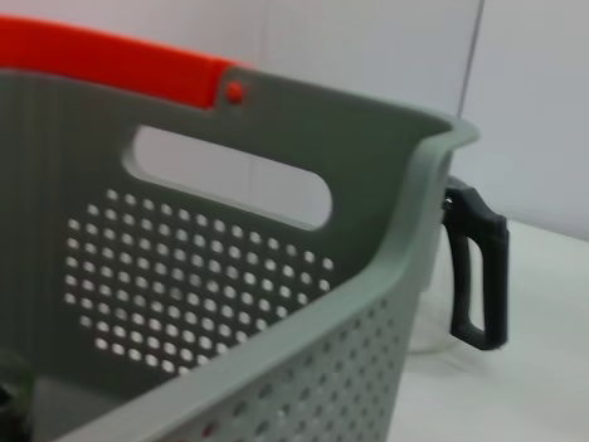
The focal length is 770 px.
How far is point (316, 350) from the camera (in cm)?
20.6
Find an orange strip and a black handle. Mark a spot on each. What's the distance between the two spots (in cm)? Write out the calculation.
Orange strip: pixel (178, 76), depth ≈ 35.3 cm
Black handle: pixel (468, 218), depth ≈ 48.7 cm
Offset in the image plane ≈ 15.6 cm
Depth offset = 48.7 - 35.3 = 13.4 cm
Total distance = √(offset in the image plane² + depth offset²) = √(15.6² + 13.4²) = 20.6 cm
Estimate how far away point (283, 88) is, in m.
0.331
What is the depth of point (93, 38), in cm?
36.1
